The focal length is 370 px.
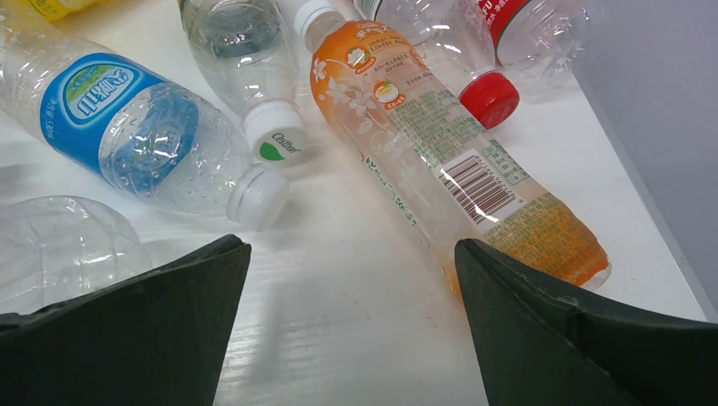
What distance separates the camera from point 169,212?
7.65 inches

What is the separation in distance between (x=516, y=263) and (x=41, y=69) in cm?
23.3

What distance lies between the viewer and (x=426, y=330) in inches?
7.36

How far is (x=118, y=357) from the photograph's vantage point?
68 mm

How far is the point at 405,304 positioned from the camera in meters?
0.192

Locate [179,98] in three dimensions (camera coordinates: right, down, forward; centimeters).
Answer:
(-8.9, -5.2, 18.3)

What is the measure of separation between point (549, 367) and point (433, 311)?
0.372 ft

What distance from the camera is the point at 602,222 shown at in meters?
0.223

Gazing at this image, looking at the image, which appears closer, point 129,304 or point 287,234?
point 129,304

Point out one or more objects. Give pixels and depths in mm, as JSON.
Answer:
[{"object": "red-capped bottle", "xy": [455, 56], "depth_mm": 226}, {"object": "blue-label bottle", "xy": [128, 127], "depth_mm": 169}, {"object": "orange bottle", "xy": [449, 161], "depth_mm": 164}]

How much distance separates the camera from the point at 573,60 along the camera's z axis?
0.246 m

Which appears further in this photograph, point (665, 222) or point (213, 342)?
point (665, 222)

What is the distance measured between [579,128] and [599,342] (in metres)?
0.239

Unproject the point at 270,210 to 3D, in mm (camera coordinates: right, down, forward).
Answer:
(-42, 4, 177)

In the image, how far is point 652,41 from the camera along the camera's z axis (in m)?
0.247

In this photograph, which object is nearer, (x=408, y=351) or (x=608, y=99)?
(x=408, y=351)

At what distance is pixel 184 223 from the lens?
0.673ft

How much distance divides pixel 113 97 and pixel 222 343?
12.7 centimetres
